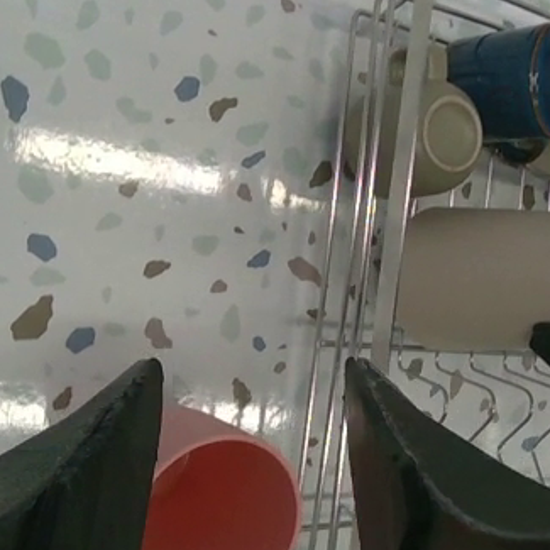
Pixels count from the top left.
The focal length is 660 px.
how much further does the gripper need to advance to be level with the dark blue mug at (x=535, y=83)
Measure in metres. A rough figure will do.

0.22 metres.

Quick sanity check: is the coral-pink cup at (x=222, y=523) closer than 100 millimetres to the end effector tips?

Nope.

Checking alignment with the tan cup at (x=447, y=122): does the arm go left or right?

Right.

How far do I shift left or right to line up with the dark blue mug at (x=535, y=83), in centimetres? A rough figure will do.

14 centimetres to the right.

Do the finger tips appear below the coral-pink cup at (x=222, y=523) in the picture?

Nope.

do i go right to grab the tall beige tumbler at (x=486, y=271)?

Yep.

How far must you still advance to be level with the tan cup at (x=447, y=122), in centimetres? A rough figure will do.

20 centimetres.

